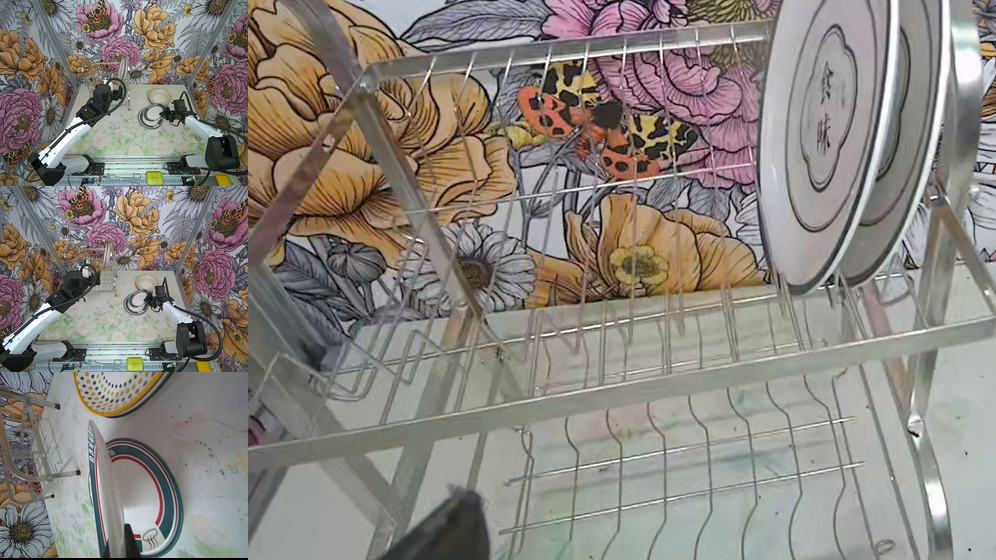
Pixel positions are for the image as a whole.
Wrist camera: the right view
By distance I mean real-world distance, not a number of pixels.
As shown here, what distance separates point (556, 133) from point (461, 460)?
0.920 feet

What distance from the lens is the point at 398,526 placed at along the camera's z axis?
1.368 ft

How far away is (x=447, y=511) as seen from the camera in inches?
4.01

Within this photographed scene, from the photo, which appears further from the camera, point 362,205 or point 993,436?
point 362,205

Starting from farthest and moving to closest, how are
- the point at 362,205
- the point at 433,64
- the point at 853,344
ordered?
1. the point at 362,205
2. the point at 433,64
3. the point at 853,344

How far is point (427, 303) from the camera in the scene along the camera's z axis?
731 millimetres

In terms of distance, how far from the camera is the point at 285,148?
1.998 ft

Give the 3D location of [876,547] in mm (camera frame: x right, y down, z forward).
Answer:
(198, 194, 471)

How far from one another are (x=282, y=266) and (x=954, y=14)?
67.7 cm

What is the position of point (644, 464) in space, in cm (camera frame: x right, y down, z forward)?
(2.6, 14.4, 56.9)

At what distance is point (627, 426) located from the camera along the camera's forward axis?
0.60m

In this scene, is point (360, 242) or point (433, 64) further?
point (360, 242)

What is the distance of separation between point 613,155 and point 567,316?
194mm

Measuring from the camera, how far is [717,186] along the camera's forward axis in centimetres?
59.6

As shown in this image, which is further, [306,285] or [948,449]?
[306,285]

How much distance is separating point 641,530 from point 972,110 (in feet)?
1.40

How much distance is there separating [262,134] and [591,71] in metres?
0.28

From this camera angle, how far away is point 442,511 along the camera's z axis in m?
0.10

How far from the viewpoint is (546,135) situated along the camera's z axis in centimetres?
57.4

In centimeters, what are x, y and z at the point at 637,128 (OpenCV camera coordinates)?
(1.6, -13.0, 56.0)

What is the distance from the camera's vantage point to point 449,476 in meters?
0.61

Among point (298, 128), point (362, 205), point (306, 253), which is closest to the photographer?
point (298, 128)

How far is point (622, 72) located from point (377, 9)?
0.18 m
